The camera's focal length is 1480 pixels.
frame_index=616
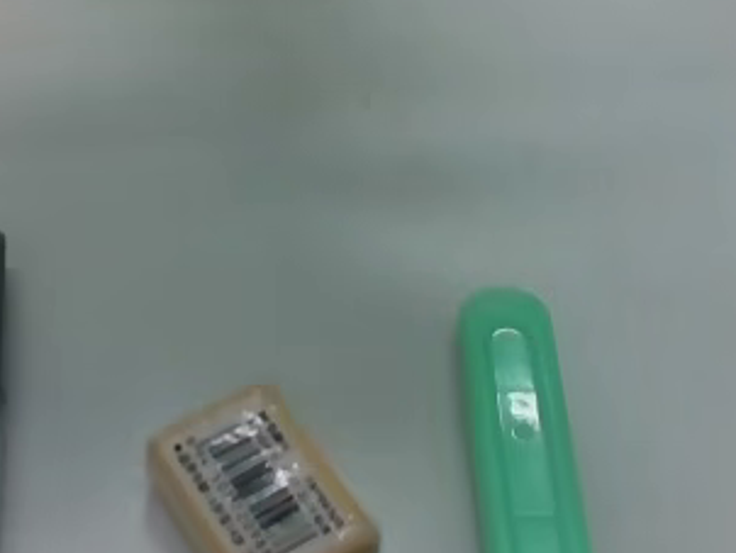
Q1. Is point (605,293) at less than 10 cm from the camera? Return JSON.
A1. {"result": false}

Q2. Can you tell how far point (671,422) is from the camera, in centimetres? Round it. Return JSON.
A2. {"result_cm": 25}

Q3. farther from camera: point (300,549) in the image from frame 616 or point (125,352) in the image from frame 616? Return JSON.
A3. {"result": "point (125,352) in the image from frame 616"}

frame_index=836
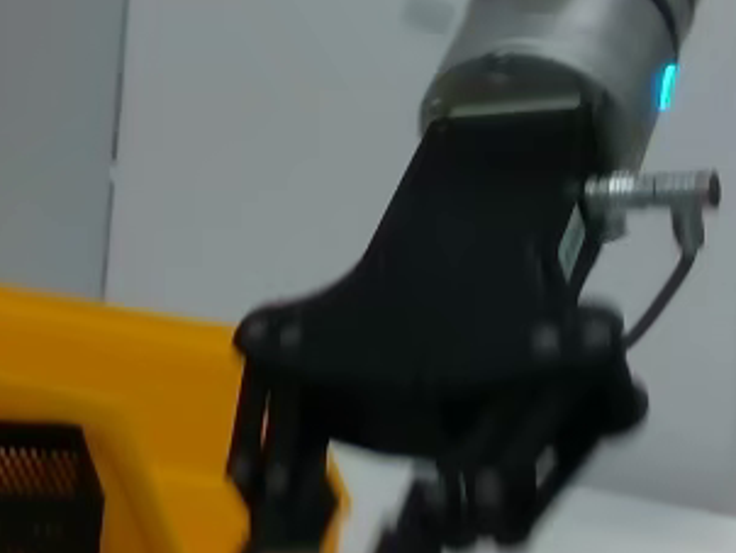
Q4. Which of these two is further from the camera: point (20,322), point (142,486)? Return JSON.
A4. {"result": "point (20,322)"}

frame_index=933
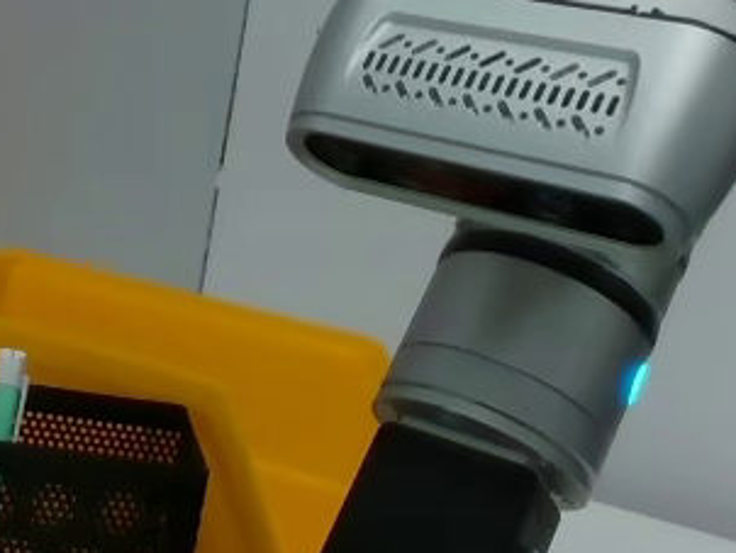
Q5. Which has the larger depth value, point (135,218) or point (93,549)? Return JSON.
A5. {"result": "point (135,218)"}

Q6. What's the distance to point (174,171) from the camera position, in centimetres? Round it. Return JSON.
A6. {"result_cm": 93}

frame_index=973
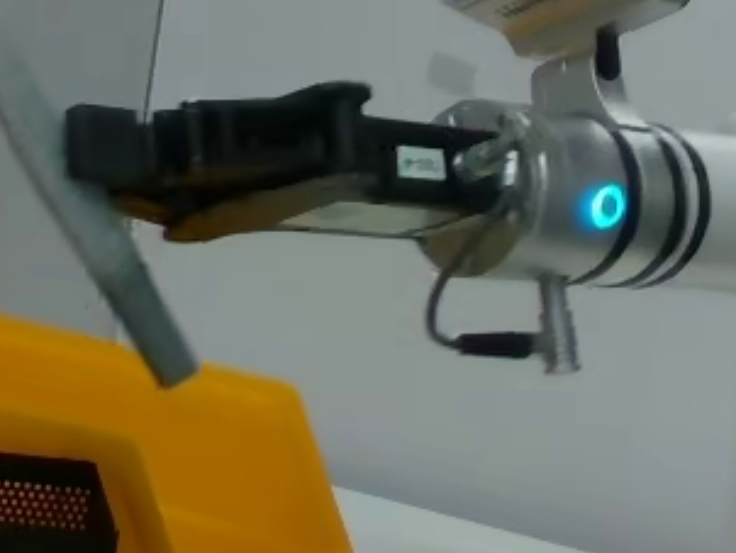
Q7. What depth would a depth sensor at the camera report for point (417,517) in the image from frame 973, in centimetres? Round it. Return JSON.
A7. {"result_cm": 88}

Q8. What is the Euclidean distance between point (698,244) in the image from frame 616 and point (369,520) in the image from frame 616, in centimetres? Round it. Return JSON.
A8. {"result_cm": 9}

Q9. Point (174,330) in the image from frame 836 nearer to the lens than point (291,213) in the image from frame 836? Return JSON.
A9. {"result": true}

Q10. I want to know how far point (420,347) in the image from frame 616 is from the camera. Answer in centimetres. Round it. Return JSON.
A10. {"result_cm": 25}

